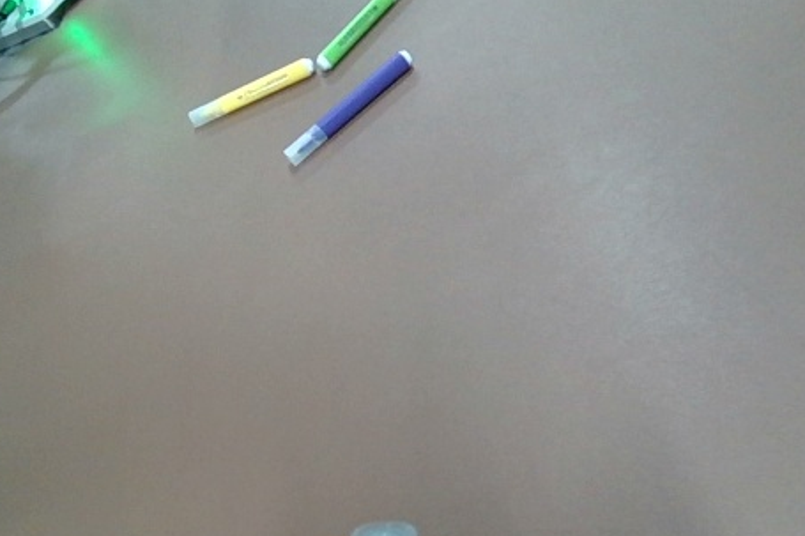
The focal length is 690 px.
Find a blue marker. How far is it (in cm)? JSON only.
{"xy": [397, 66], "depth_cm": 56.1}
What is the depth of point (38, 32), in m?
0.993
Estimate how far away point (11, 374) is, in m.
0.562
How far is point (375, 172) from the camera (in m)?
0.514
